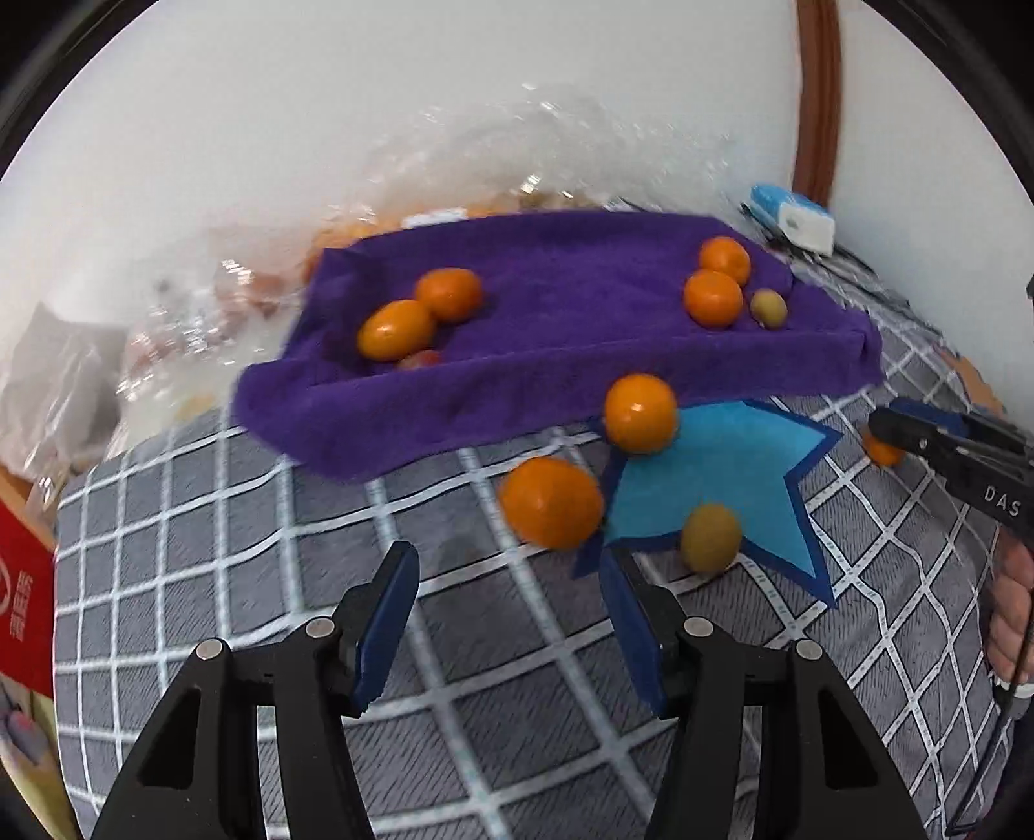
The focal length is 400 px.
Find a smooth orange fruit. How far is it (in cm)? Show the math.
Position in the image: (550, 503)
Opposite edges: (502, 486), (601, 519)
Apparent span = √((601 - 502)² + (519 - 486)²) = 104 px
True span ≈ 3.6 cm
Depth = focal length × true span / apparent span = 400 × 3.6 / 104 = 13.8 cm
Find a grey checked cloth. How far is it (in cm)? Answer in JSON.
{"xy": [508, 724], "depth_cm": 10.2}
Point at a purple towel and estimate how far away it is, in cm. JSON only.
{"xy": [583, 307], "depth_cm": 24.2}
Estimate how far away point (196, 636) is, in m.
0.115
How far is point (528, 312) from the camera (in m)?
0.240
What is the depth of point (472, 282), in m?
0.223
